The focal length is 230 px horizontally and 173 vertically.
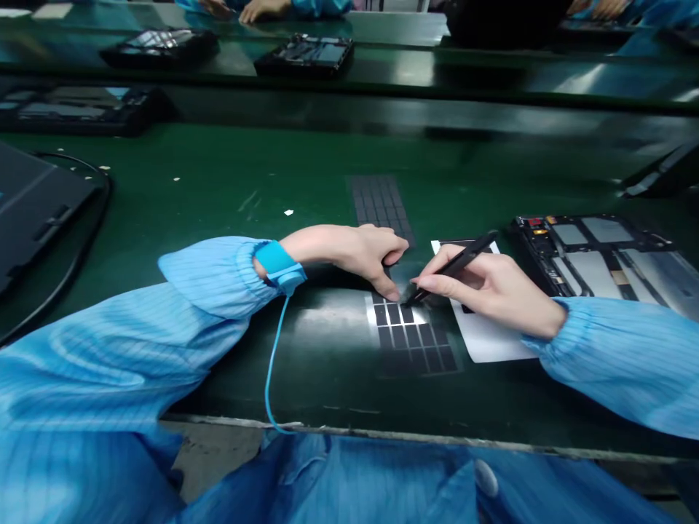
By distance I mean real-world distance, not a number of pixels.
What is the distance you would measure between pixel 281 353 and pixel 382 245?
154 mm

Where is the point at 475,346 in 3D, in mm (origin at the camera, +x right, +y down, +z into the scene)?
(112, 99, 195)

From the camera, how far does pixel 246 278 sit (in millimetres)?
147

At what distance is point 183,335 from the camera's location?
0.139 m

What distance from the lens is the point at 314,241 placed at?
0.156 meters

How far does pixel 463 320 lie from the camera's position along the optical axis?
0.208 m

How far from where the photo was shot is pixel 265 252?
15.9 cm

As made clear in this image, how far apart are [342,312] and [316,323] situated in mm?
27

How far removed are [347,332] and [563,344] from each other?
6.17 inches

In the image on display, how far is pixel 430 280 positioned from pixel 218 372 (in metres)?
0.201

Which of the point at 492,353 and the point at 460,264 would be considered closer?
the point at 460,264

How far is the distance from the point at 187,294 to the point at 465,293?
0.181 metres

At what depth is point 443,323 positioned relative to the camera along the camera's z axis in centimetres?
20.8

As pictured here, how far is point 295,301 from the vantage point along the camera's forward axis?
0.230 m

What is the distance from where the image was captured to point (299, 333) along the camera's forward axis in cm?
21.2

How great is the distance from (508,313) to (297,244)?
0.152m

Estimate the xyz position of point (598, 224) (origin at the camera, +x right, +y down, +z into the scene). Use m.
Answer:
(0.276, -0.055, 0.237)

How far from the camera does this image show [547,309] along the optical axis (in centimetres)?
14.5

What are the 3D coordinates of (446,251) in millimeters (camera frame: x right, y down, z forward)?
(78, -12, 177)
